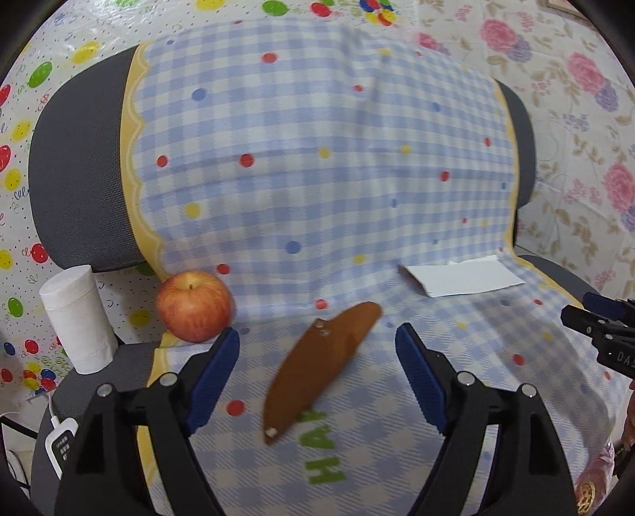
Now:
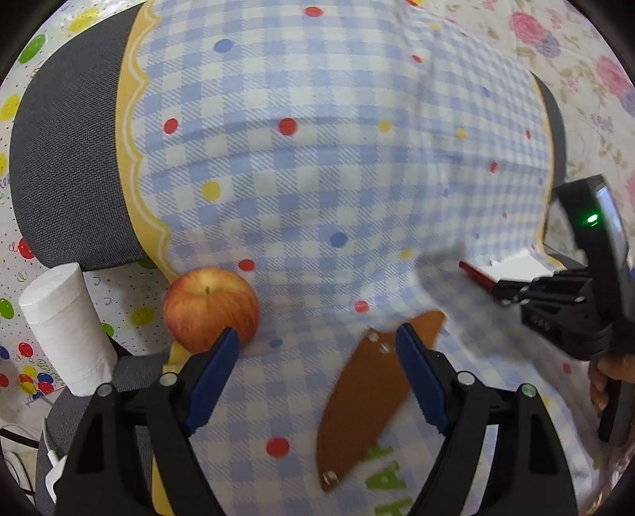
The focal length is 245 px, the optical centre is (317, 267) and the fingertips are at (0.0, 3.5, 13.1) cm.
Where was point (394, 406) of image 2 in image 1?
[329, 379]
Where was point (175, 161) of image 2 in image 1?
[166, 188]
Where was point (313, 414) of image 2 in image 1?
[265, 383]
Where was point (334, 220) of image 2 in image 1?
[288, 231]
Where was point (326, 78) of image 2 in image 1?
[275, 118]
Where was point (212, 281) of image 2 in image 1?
[195, 280]
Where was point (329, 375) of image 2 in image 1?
[281, 354]
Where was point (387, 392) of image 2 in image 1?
[325, 367]
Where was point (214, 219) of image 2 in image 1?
[196, 232]
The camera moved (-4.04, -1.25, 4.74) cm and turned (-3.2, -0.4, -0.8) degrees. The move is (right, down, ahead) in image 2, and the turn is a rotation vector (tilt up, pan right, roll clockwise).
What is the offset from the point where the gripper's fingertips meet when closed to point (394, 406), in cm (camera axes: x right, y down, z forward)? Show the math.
In image 1: (329, 379)
Lens distortion: too large to triangulate
Depth by eye ≈ 13.3 cm
Right of the camera ≈ 4.9 cm
Down from the camera ≈ 8.9 cm
From the fingertips = (right, down, depth) - fingertips = (4.9, 8.9, 13.3) - (0.0, 3.5, 13.1) = (4.9, 5.4, 0.2) cm
Would closing now pinch that exact spot? no
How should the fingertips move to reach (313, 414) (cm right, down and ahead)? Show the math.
In image 1: (265, 383)
Lens distortion: too large to triangulate
Depth by eye ≈ 14.4 cm
Right of the camera ≈ -0.3 cm
Down from the camera ≈ 9.9 cm
From the fingertips = (right, down, depth) - fingertips = (-0.3, 9.9, 14.4) - (0.0, 3.5, 13.1) = (-0.3, 6.4, 1.3) cm
Would closing now pinch that exact spot? no
